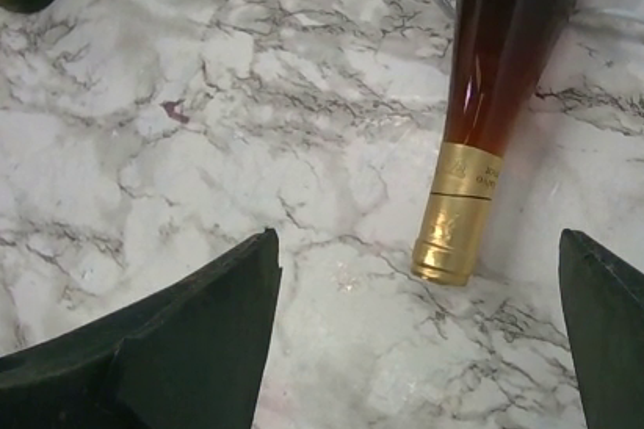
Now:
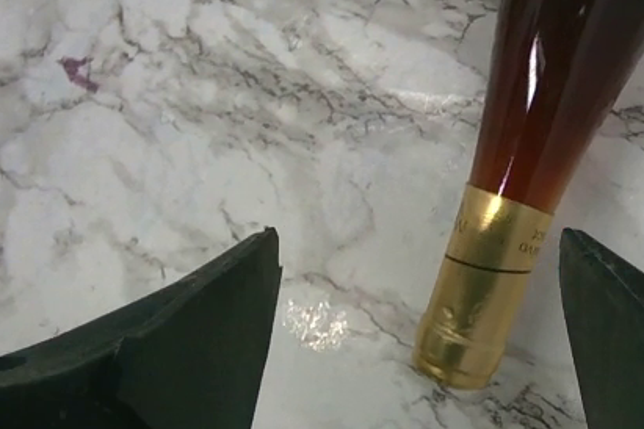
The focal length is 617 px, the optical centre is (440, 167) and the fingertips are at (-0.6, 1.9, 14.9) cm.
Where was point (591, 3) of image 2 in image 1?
[510, 14]
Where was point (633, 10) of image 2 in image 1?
[541, 17]
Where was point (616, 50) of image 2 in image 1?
[532, 42]
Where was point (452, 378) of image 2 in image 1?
[438, 275]
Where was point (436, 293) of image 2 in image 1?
[424, 219]
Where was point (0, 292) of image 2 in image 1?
[121, 275]
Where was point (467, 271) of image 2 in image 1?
[443, 199]
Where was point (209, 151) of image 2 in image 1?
[268, 155]
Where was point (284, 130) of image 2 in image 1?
[321, 134]
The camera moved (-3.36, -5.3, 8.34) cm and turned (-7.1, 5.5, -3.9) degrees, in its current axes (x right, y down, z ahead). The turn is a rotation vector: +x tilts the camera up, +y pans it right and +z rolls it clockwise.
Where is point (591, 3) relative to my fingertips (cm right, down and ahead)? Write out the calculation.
Same point in image 1: (510, 14)
Lens distortion: small
With the camera's turn undone = (510, 14) rotated by (7.1, -5.5, 3.9) degrees = (465, -65)
Shift in x = 465 - 591 = -126 px
Pixels from centre = 465 - 440 = 25 px
Depth = (focal length * move right - pixels from centre * move ahead) / shift = (617 * (-3.36) - 25 * 8.34) / (-126) = (-2073.12 - 208.5) / (-126) = -2281.62 / (-126) = 18.1 cm
Right of the camera = (x - centre x) * depth / focal length = (591 - 440) * 18.1 / 617 = 4.4 cm
Down from the camera = (y - centre y) * depth / focal length = (3 - 167) * 18.1 / 617 = -4.8 cm
From the fingertips = (right, down, depth) - fingertips = (4.4, -4.8, 18.1) - (-0.6, 1.9, 14.9) = (5.0, -6.7, 3.2) cm
Would the fingertips close on that exact spot? no
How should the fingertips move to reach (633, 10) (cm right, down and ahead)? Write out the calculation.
Same point in image 1: (541, 17)
Lens distortion: small
With the camera's turn undone = (541, 17) rotated by (7.1, -5.5, 3.9) degrees = (496, -59)
Shift in x = 496 - 633 = -137 px
Pixels from centre = 496 - 440 = 56 px
Depth = (focal length * move right - pixels from centre * move ahead) / shift = (617 * (-3.36) - 56 * 8.34) / (-137) = (-2073.12 - 467.04) / (-137) = -2540.16 / (-137) = 18.5 cm
Right of the camera = (x - centre x) * depth / focal length = (633 - 440) * 18.5 / 617 = 5.8 cm
Down from the camera = (y - centre y) * depth / focal length = (10 - 167) * 18.5 / 617 = -4.7 cm
From the fingertips = (right, down, depth) - fingertips = (5.8, -4.7, 18.5) - (-0.6, 1.9, 14.9) = (6.4, -6.6, 3.6) cm
Would the fingertips close on that exact spot? no
